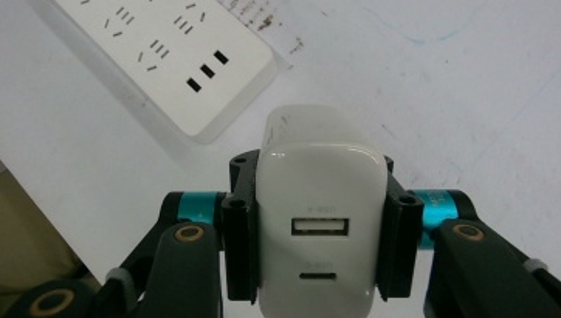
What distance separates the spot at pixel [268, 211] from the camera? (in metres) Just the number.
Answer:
0.080
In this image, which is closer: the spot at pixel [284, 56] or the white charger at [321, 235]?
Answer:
white charger at [321, 235]
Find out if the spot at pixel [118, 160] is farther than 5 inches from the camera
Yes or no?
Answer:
yes
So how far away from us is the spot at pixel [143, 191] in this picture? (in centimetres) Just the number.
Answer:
26.4
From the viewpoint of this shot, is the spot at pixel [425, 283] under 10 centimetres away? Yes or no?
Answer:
no
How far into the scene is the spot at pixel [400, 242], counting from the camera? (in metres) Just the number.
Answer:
0.080
